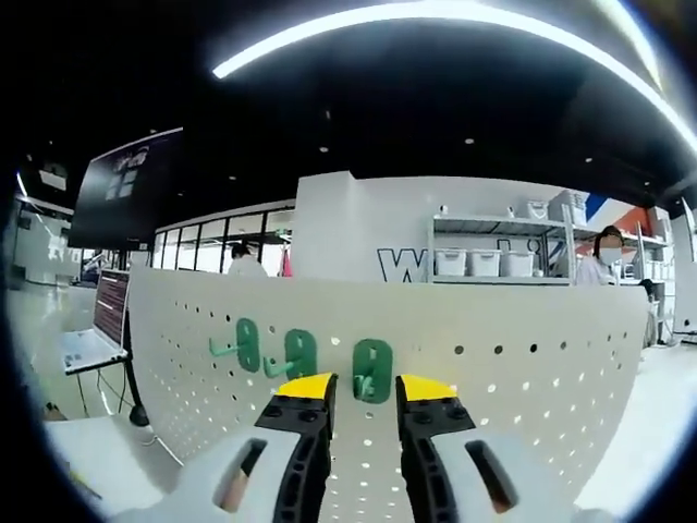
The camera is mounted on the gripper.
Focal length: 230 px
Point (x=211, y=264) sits 4.01 metres from the camera.
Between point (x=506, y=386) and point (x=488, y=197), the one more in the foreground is point (x=506, y=386).
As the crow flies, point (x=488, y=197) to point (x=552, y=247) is 1.06 metres.
